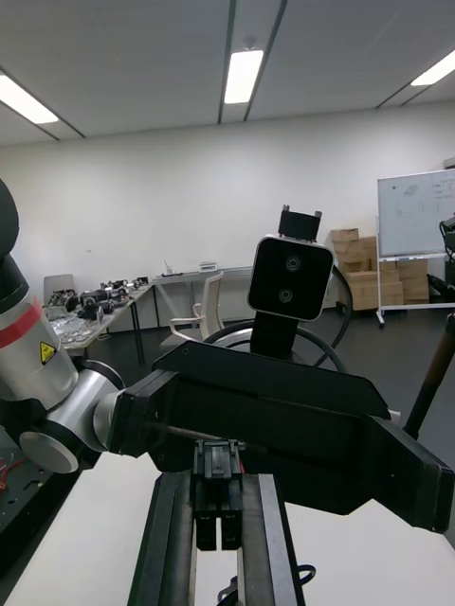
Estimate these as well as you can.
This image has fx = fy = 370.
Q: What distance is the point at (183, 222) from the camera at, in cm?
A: 489.4 centimeters.
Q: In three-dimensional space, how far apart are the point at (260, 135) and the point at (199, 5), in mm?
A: 2284 millimeters.
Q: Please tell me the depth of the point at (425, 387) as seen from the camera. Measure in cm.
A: 105.6 centimeters.
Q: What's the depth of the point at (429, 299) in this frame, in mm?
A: 4399 millimeters.
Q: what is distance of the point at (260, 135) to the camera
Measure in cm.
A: 472.6 centimeters.
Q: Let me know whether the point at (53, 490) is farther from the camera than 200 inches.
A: No.
